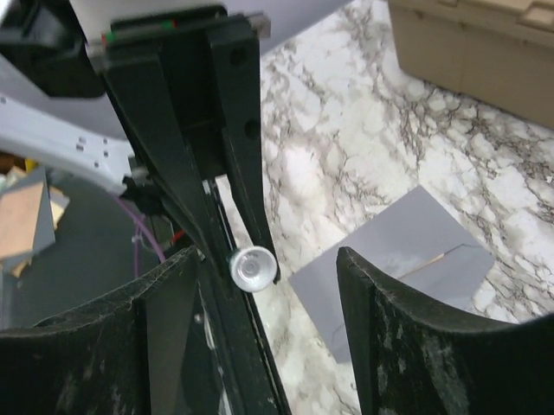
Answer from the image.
Q1. what depth is the letter at (430, 259) at
In centimetres, please.
A1. 41.2 centimeters

Q2. pixel (38, 73) vs pixel (87, 110), which is further away
A2. pixel (87, 110)

Q3. From where this photo was taken, how far away is pixel (117, 259)? In centimetres, please.
A3. 60.1 centimeters

Q4. Roughly how much farther back than pixel (182, 105) is pixel (361, 245)? In centimetres, please.
A4. 29.4 centimeters

Q5. Give me the depth of pixel (41, 80). In centimetres, please.
A5. 23.9 centimeters

Q6. What distance is there between pixel (38, 73) and the letter at (430, 259)? In centimetres, please.
A6. 42.3 centimeters

Q7. If I drew a straight line from pixel (41, 80) to pixel (420, 207), how long would it be? In centimetres, please.
A7. 41.6 centimeters

Q8. What's the z-distance of pixel (420, 207) from the camera? In centimetres, please.
A8. 44.0 centimeters

